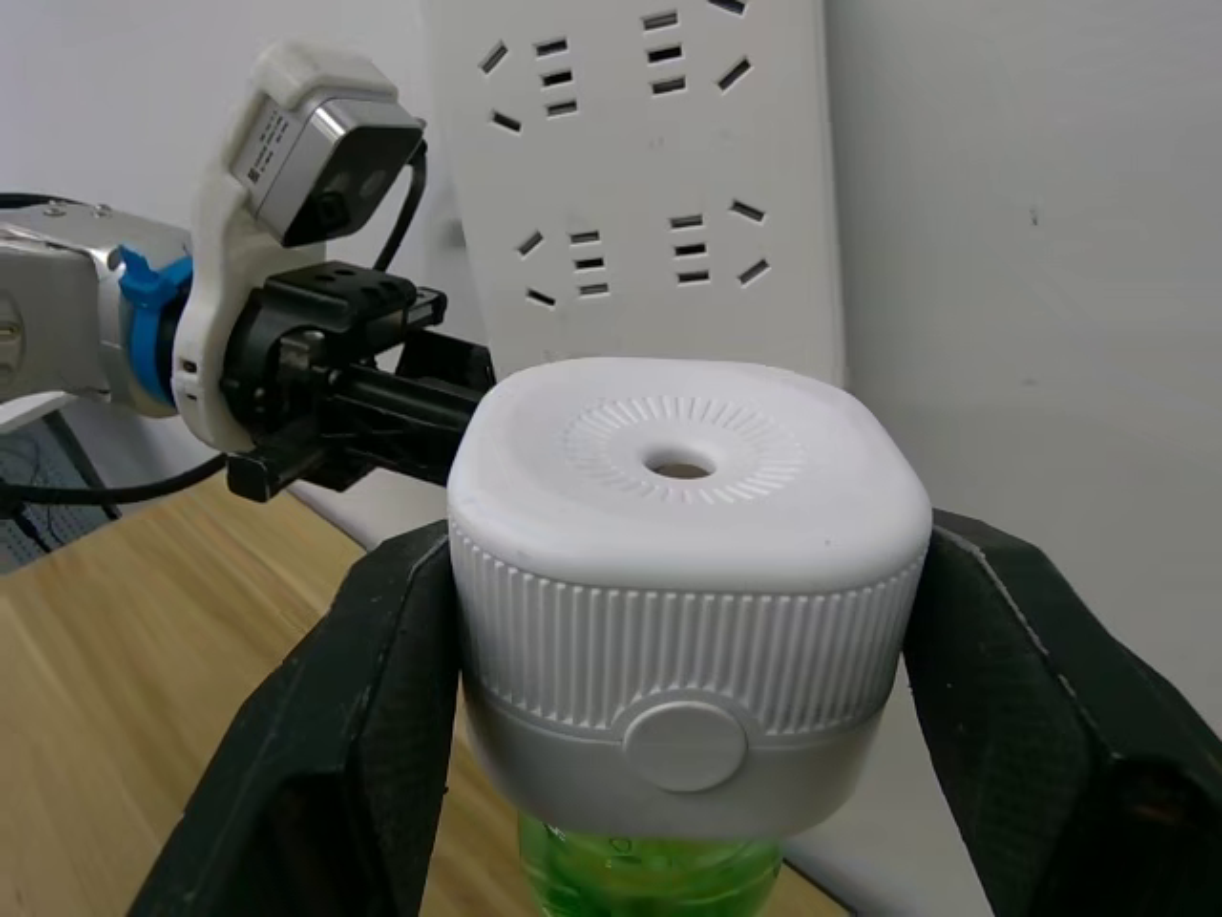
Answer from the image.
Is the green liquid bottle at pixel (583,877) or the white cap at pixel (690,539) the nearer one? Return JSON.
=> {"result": "white cap"}
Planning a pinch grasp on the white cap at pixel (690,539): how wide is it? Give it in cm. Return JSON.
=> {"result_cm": 4.9}
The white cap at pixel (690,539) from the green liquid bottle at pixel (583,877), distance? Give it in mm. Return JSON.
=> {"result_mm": 53}
